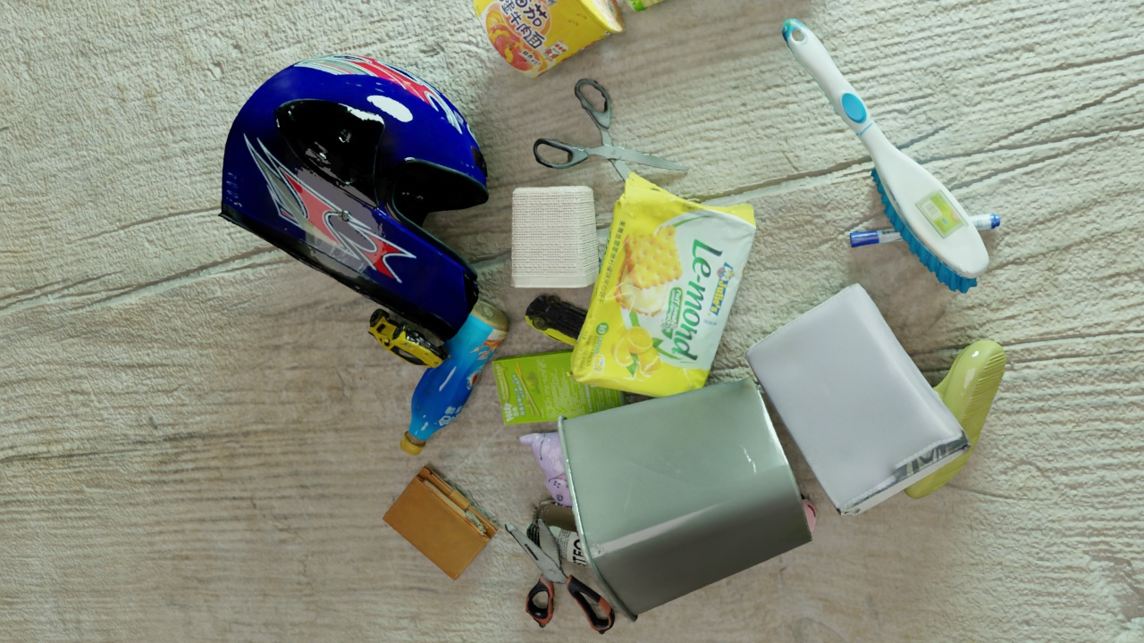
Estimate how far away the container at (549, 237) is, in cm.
93.4
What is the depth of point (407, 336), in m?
0.96
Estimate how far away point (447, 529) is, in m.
1.07
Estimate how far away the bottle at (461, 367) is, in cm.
102.2
